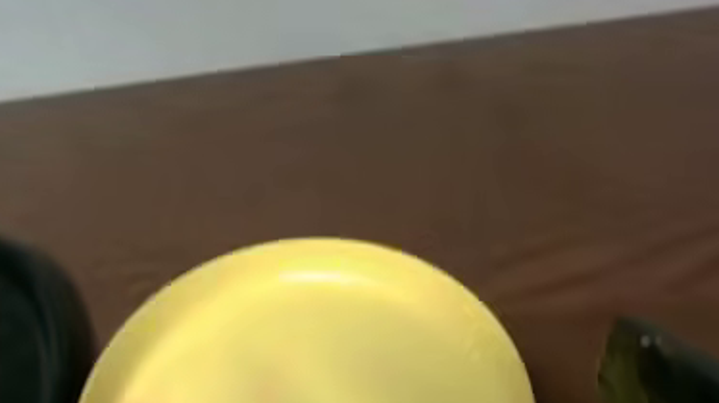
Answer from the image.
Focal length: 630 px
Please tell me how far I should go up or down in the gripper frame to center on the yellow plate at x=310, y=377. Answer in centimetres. 14.3 cm down.
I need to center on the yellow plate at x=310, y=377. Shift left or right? Right.
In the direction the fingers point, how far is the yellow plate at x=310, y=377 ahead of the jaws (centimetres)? 14.8 cm.
